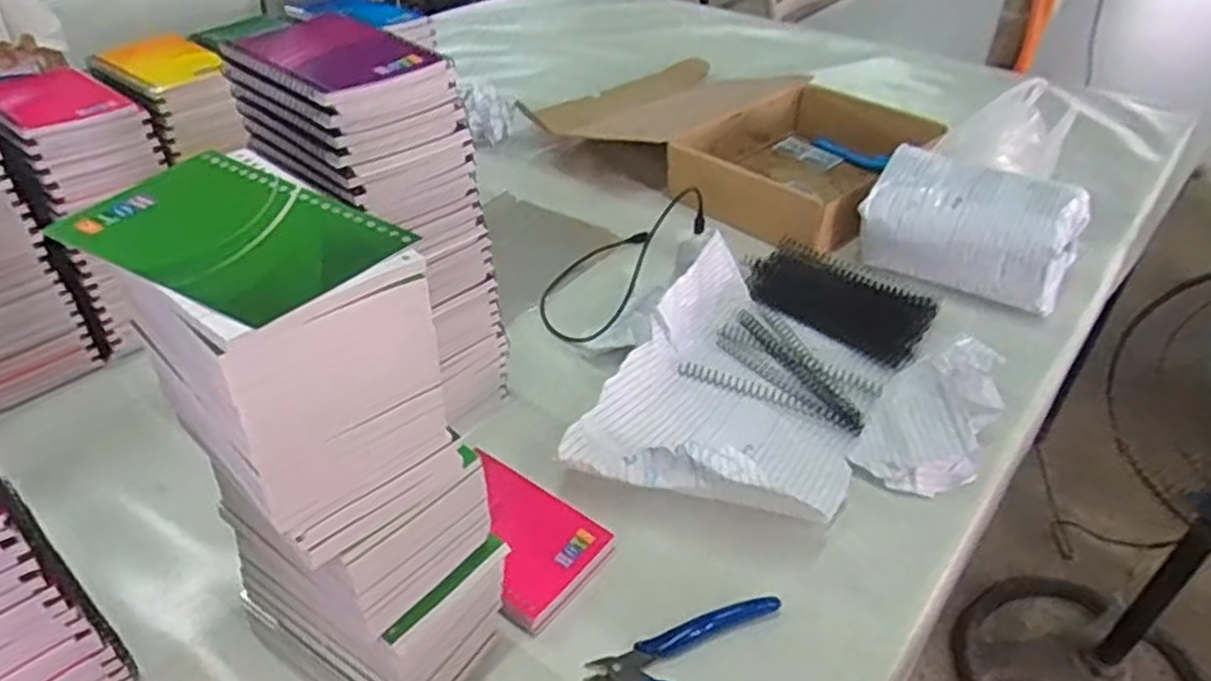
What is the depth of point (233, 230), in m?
0.307
